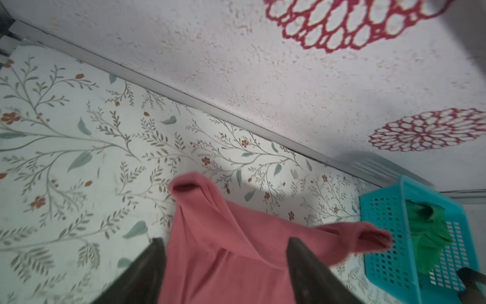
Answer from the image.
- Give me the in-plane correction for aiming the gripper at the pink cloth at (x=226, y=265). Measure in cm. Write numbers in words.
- Left by zero centimetres, down by twenty centimetres
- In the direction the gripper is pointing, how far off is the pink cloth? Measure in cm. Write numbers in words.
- Eleven centimetres
